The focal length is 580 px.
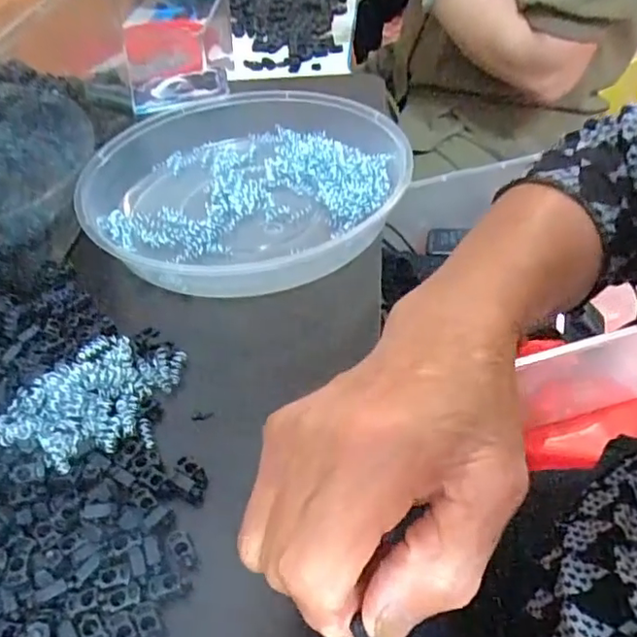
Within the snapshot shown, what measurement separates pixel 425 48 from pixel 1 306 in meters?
0.724

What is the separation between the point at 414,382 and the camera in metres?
0.176

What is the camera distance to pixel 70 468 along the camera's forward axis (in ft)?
0.874

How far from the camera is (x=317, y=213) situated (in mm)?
422

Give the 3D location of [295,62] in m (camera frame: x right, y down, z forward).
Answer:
(-0.035, -0.385, 0.886)

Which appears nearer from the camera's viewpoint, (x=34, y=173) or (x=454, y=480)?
(x=454, y=480)

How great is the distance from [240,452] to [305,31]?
0.864 metres

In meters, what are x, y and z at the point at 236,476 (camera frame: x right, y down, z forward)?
(-0.040, 0.078, 0.280)

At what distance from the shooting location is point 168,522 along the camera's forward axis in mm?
253

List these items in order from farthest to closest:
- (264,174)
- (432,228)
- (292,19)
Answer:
(292,19)
(432,228)
(264,174)

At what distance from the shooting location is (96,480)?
0.266m

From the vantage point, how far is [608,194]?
0.938 feet

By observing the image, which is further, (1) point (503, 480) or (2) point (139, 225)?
(2) point (139, 225)

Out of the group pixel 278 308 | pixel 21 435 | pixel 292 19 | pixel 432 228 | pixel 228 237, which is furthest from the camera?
pixel 292 19

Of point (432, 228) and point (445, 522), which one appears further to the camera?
point (432, 228)

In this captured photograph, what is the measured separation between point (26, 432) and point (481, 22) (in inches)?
28.81

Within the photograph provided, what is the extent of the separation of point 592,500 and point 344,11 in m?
0.970

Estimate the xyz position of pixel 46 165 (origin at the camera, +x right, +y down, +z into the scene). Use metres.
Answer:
(-0.181, -0.101, 0.383)

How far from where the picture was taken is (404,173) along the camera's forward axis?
1.286 ft

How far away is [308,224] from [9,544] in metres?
0.269

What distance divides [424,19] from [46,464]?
78.8 centimetres

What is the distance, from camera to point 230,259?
1.298ft

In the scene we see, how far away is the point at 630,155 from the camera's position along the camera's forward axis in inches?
11.36
